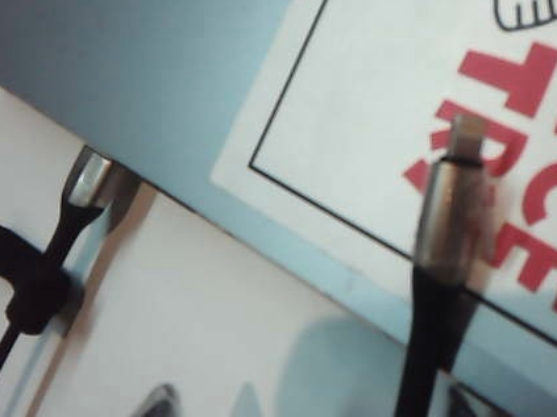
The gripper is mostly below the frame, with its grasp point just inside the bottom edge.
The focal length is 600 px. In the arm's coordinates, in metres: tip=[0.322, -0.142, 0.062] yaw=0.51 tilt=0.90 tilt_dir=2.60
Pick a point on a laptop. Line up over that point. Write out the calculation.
Laptop: pixel (267, 33)
Spot straight below the gripper: (401, 396)
Offset right in the picture ≈ -0.020 m
Offset up in the picture ≈ 0.075 m
Picture right, in the arm's axes = (cos(yaw), sin(yaw)) = (cos(0.51), sin(0.51)) = (0.873, 0.488)
Picture up, in the arm's axes = (-sin(yaw), cos(yaw)) = (-0.488, 0.873)
Move = offset right × picture right + offset up × picture up = -0.020 × (0.873, 0.488) + 0.075 × (-0.488, 0.873) = (-0.054, 0.056) m
Goal = tip + move = (0.322, -0.142) + (-0.054, 0.056) = (0.268, -0.086) m
Distance to move = √((-0.054)² + 0.056²) = 0.078 m
Already lined up (within 0.02 m)? 0.078 ≥ 0.02, so no
